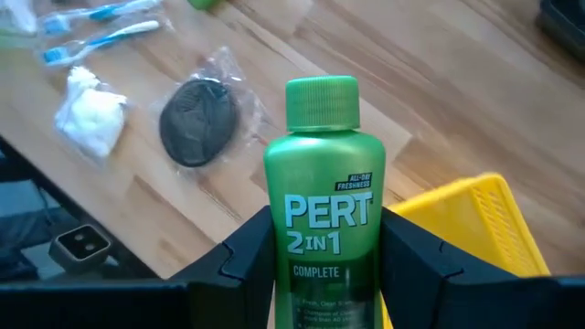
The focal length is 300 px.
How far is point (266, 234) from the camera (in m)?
0.080
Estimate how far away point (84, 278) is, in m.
0.329
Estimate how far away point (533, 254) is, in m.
0.203
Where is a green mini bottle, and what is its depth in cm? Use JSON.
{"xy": [324, 161], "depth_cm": 7.9}
